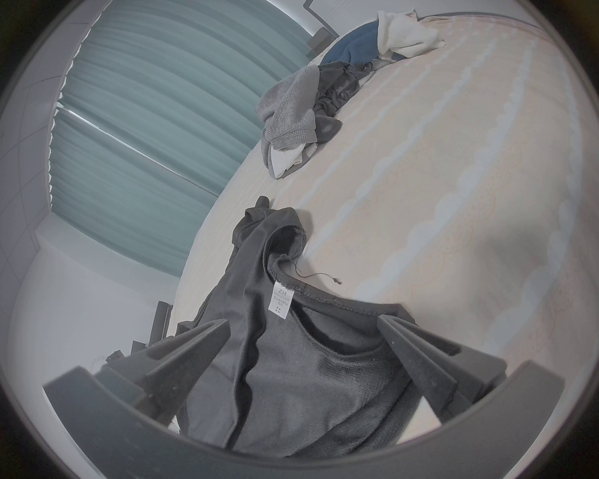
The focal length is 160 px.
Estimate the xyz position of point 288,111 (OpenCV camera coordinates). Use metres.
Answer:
(-0.018, -0.205, 0.219)

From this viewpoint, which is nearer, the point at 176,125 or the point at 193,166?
the point at 176,125

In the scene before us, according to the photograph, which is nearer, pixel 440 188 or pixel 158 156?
pixel 440 188

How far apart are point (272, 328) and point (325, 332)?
0.219ft

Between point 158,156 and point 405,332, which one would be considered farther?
point 158,156

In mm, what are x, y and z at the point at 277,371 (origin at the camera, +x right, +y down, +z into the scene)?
(-20, 124, 126)

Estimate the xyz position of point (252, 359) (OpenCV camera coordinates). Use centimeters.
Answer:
(-5.3, 13.5, 15.2)

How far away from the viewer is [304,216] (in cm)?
20.6

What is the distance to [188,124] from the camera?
1019 mm

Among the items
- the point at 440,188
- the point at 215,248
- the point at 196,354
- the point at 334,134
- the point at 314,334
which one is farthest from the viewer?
the point at 215,248

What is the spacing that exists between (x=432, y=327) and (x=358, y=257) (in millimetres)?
73

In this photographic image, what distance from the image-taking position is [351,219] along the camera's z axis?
14.7cm

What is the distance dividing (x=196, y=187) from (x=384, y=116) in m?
1.725

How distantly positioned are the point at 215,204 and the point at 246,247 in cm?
112.6

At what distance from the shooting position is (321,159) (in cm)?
23.8

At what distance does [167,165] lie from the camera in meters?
1.181

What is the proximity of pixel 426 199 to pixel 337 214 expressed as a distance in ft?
0.277

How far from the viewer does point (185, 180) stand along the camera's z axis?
4.371 feet

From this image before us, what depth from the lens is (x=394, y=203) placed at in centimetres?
11.9

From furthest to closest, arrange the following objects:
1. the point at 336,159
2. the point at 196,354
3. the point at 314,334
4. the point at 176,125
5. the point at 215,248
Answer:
the point at 176,125, the point at 215,248, the point at 336,159, the point at 314,334, the point at 196,354

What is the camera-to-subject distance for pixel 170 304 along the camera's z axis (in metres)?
1.862

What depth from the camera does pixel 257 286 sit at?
19.2 centimetres

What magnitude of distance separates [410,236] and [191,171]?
5.737 ft
